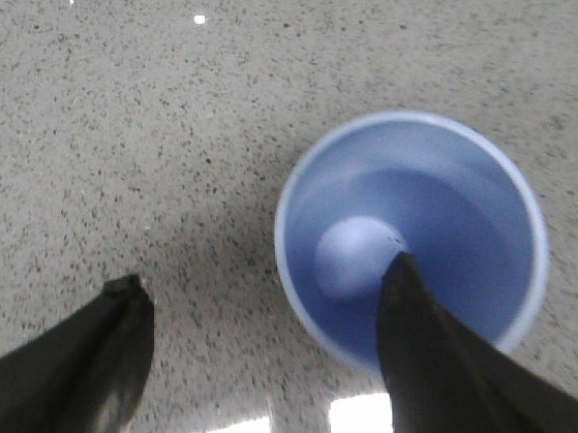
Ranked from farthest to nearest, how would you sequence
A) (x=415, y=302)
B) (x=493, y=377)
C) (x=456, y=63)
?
(x=456, y=63) → (x=415, y=302) → (x=493, y=377)

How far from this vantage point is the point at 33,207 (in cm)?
26.4

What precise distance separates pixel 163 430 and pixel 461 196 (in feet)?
0.565

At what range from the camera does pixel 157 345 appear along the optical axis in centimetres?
24.9

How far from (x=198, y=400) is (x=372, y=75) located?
0.188m

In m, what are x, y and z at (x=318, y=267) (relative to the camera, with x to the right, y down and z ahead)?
(0.015, 0.025, 0.253)

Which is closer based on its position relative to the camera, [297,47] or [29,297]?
[29,297]

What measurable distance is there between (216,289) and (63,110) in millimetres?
130

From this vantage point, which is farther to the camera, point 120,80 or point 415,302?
point 120,80

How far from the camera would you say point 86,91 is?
0.276 metres

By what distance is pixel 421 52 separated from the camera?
276 mm

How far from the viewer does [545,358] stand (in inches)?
9.65

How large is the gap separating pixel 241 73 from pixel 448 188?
140 mm

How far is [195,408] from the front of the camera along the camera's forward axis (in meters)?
0.244

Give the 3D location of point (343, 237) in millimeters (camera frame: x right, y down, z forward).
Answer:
(27, 10, 255)

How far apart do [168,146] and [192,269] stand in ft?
0.221

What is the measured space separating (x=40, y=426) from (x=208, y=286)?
18.4 centimetres

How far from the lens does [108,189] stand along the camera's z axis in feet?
0.869

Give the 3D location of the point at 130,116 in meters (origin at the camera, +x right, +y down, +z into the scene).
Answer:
(-0.086, -0.054, 0.272)

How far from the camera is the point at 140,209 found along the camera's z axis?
26.3 centimetres

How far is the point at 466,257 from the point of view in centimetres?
18.7

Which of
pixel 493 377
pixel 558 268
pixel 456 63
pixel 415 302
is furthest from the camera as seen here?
pixel 456 63
